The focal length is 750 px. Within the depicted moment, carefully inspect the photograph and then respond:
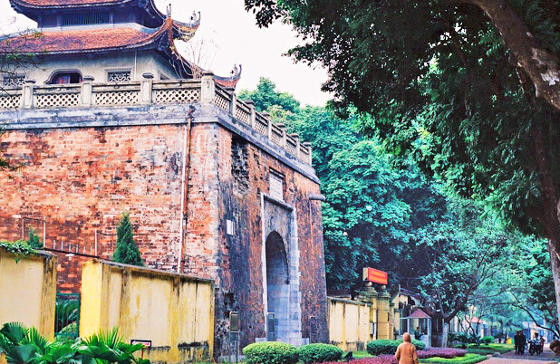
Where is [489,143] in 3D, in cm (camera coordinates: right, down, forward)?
(350, -64, 1258)

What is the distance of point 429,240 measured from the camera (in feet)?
131

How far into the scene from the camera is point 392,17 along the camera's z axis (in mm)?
10452

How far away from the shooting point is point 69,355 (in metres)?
9.39

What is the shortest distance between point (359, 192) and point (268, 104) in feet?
33.7

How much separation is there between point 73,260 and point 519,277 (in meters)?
31.5

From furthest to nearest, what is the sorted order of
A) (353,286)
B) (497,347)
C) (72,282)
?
(497,347) → (353,286) → (72,282)

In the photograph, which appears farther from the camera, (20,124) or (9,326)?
(20,124)

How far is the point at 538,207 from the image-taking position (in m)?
11.8

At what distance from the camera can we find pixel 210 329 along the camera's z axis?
66.7 feet

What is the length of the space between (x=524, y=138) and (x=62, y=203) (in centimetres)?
1470

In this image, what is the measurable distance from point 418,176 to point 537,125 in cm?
2943

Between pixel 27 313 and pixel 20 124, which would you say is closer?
pixel 27 313

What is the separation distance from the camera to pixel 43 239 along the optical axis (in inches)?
858

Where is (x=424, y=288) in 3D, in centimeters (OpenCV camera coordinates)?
(816, 601, 4267)

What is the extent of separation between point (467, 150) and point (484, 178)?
4.75 feet

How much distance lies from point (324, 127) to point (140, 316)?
24.4 metres

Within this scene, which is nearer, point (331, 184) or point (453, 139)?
point (453, 139)

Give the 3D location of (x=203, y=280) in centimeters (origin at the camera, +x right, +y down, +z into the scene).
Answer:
(-202, 260, 1998)

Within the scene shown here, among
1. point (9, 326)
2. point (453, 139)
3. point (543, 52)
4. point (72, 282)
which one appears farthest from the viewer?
point (72, 282)

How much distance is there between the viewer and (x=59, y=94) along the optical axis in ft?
74.2

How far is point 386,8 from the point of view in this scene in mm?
10412

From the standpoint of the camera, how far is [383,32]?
10603 mm
